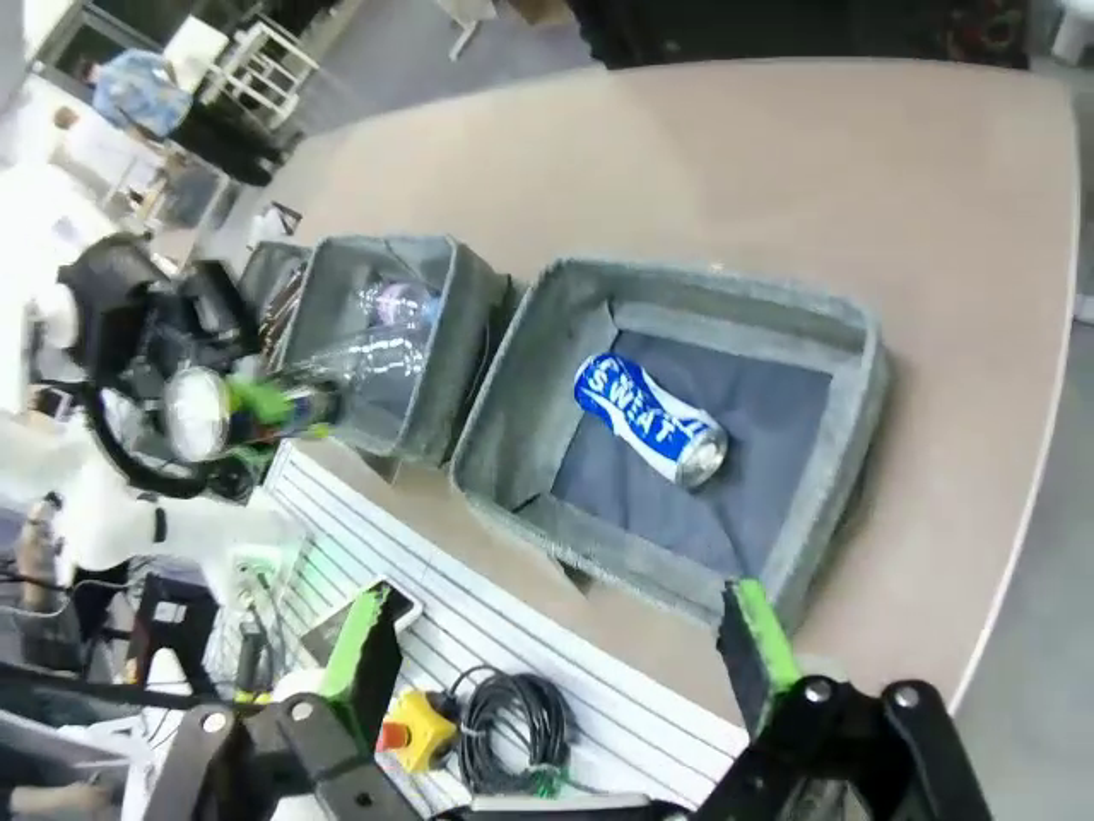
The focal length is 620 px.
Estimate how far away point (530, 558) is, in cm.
53.1
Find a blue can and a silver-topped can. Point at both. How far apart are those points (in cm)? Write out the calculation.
Blue can: pixel (650, 416), depth ≈ 44.3 cm
Silver-topped can: pixel (197, 413), depth ≈ 30.6 cm
Gap in the image plane ≈ 27.0 cm
Depth gap = 44.3 - 30.6 = 13.7 cm
Distance = √(gap in the image plane² + depth gap²) = √(27.0² + 13.7²) = 30.3 cm
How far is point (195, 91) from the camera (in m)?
3.844
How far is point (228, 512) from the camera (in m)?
0.948
